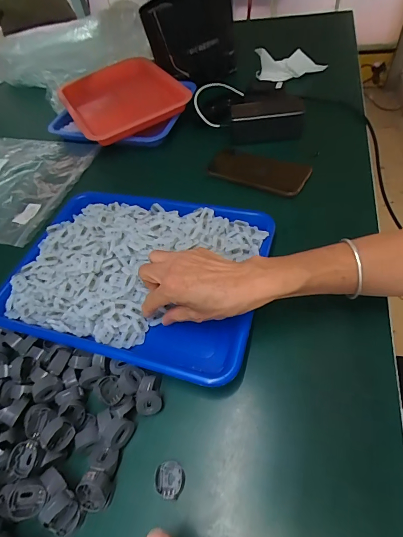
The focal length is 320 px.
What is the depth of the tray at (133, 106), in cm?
69.9
